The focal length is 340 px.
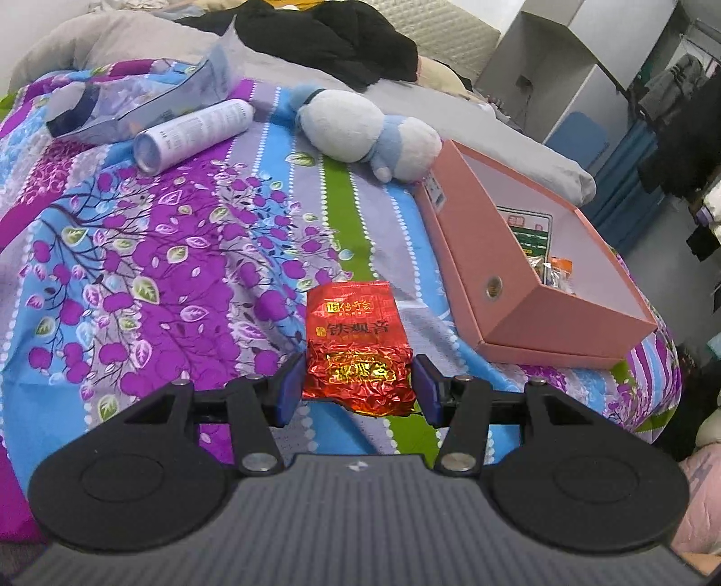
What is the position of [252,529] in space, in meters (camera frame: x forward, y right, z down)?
(0.041, -0.017, 0.039)

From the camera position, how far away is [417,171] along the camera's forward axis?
20.02 inches

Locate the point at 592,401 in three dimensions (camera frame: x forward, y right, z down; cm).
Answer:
(36.3, 31.8, 16.2)

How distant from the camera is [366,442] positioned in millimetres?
235

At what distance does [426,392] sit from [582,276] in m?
0.587

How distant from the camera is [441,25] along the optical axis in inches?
59.72

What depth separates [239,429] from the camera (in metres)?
0.070

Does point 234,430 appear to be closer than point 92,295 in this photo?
Yes

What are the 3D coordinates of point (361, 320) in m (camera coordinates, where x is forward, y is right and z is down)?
(0.178, 0.000, 0.020)

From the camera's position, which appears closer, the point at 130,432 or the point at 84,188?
the point at 130,432

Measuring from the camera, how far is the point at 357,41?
0.782 m

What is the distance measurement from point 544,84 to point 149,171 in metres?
2.389

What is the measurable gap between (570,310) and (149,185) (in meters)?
0.473

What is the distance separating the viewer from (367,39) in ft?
2.599

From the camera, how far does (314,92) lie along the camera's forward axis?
488 mm

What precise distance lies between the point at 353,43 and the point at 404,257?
0.748 metres

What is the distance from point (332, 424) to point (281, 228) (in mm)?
232

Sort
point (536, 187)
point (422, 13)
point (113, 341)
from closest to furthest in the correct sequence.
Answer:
1. point (113, 341)
2. point (536, 187)
3. point (422, 13)

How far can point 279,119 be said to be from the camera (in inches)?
20.36

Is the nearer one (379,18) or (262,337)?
(262,337)

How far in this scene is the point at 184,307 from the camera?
0.808 ft

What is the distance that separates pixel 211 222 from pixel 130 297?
0.357ft

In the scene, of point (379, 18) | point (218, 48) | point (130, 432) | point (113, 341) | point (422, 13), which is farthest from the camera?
point (422, 13)
